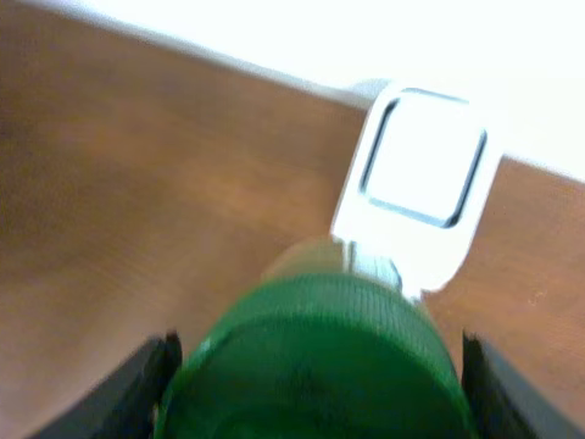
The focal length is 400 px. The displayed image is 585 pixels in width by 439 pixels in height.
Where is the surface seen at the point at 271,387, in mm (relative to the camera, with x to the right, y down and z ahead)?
(-4, 31, 74)

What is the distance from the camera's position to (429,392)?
0.229 ft

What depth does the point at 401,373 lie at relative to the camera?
7.0 cm

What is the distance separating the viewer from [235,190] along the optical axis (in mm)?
370

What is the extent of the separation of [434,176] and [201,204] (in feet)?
0.692

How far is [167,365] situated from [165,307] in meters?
0.283

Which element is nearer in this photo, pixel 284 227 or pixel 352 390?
pixel 352 390

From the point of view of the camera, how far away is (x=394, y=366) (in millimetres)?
70

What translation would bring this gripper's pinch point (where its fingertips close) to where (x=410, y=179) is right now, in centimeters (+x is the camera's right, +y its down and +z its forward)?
(7.7, -6.2, 17.3)

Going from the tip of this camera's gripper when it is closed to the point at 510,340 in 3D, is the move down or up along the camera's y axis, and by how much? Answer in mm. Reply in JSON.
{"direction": "down", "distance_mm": 56}

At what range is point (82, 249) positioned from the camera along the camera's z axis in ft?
1.247

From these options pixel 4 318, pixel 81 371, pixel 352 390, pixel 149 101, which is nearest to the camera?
pixel 352 390

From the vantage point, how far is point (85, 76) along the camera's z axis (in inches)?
17.83

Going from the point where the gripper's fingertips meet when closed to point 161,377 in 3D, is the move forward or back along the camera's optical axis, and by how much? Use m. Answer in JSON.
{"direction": "back", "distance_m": 0.019}

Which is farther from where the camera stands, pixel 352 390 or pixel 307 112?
pixel 307 112

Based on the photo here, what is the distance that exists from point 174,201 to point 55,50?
0.877ft

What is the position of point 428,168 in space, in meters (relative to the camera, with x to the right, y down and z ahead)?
(0.092, -0.034, 0.264)

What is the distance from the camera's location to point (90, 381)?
33.8 cm

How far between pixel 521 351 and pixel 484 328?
0.029m

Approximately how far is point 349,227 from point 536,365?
169 mm

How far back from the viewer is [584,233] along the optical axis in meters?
0.300

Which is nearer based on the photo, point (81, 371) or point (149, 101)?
point (81, 371)

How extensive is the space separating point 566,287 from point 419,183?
0.478ft

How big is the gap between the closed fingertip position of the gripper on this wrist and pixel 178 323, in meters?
0.270

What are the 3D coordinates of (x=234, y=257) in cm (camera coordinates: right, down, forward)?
(-5.0, 3.3, 34.9)

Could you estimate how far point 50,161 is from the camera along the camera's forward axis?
42.2 centimetres

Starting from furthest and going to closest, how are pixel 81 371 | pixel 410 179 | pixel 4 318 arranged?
pixel 4 318 → pixel 81 371 → pixel 410 179
